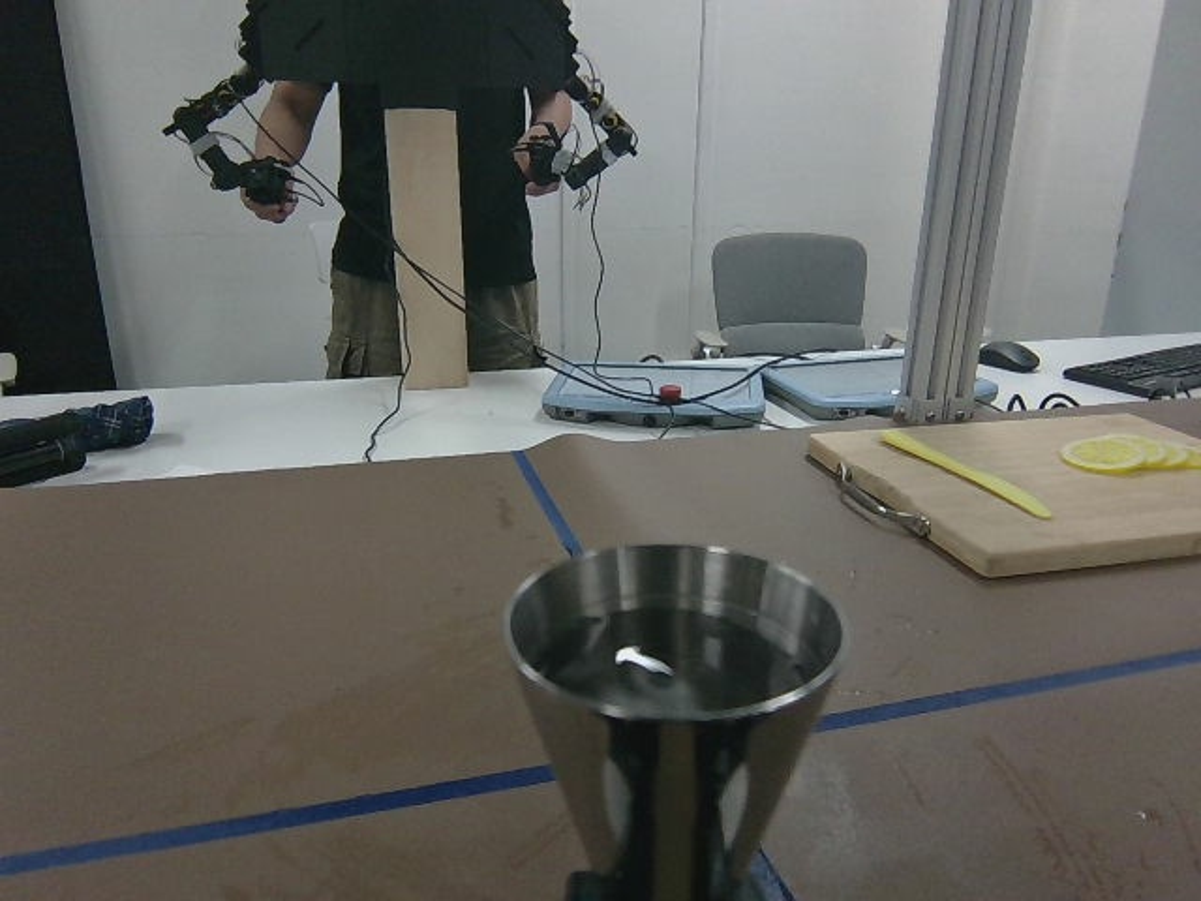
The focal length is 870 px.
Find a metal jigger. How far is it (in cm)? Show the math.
Pixel: (695, 761)
Edge pixels: (535, 723), (811, 723)
Size in pixels = 811 − 535 = 276 px
Real size ≈ 6.0 cm
Depth = focal length × real size / size in pixels = 870 × 6.0 / 276 = 18.9 cm
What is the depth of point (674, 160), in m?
2.610
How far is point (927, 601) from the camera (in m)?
0.498
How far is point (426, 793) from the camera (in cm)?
34.6
